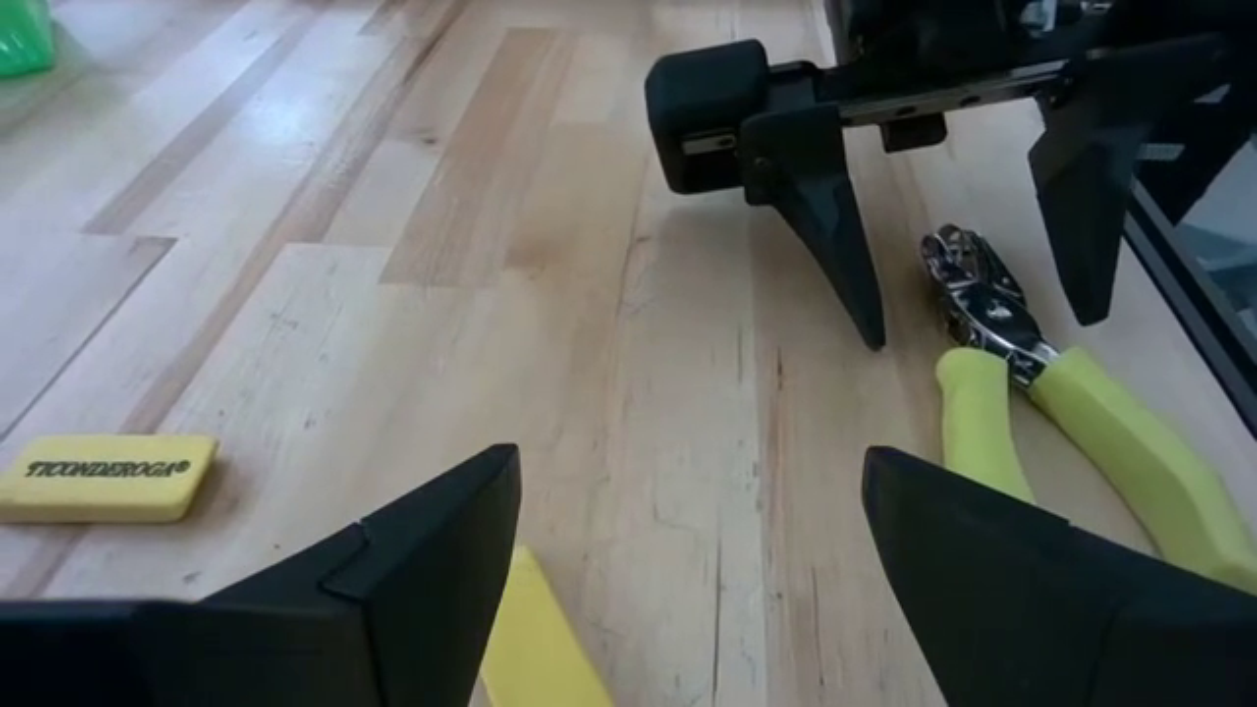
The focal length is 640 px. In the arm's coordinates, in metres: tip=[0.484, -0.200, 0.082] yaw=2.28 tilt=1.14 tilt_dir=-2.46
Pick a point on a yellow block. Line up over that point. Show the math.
Yellow block: pixel (109, 478)
Spot straight below the gripper: (663, 610)
Gap right in the image ≈ -0.143 m
Gap up in the image ≈ 0.030 m
Image right, in the arm's axes = (cos(yaw), sin(yaw)) = (cos(2.28), sin(2.28)) = (-0.651, 0.759)
Image up, in the arm's axes = (-sin(yaw), cos(yaw)) = (-0.759, -0.651)
Move = gap right * image right + gap up * image up = -0.143 * (-0.651, 0.759) + 0.030 * (-0.759, -0.651) = (0.070, -0.128) m
Target = tip + move = (0.484, -0.200) + (0.070, -0.128) = (0.554, -0.328) m
Distance to move = sqrt(0.070^2 + (-0.128)^2) = 0.146 m
Already lined up (within 0.02 m)? 0.146 >= 0.02, so no
